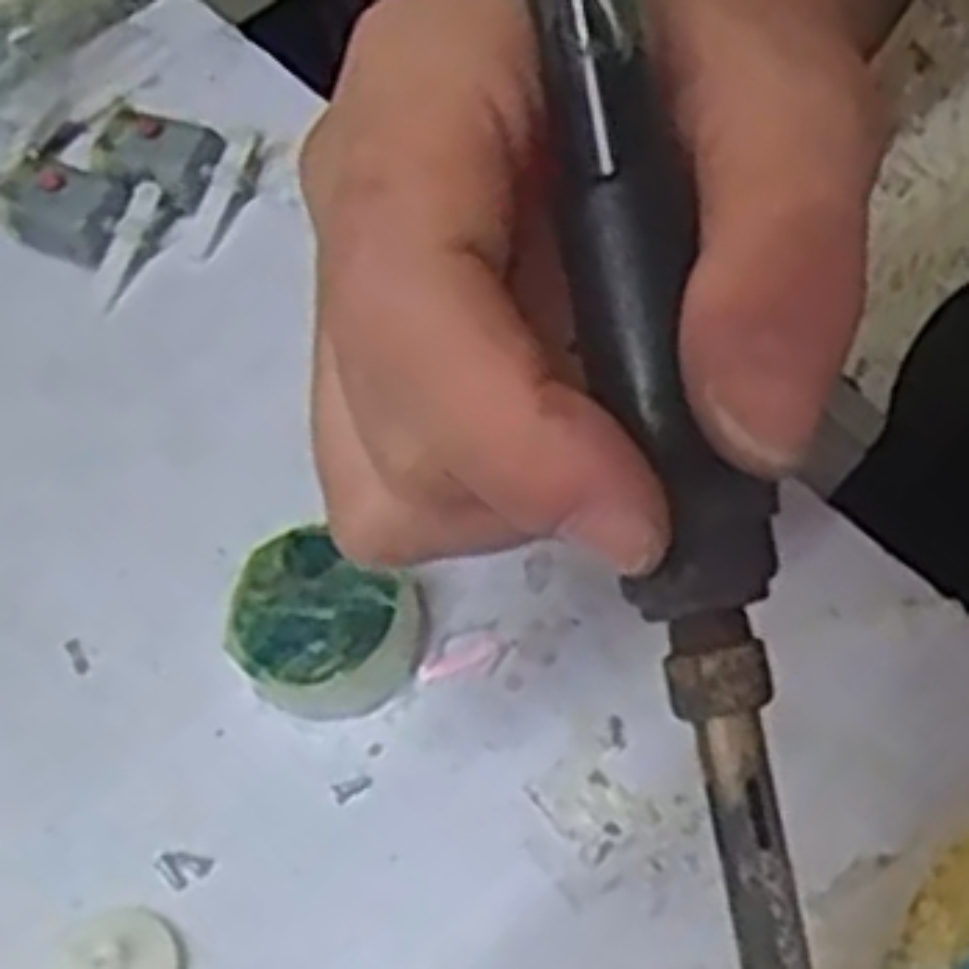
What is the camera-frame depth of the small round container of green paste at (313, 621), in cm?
30.0
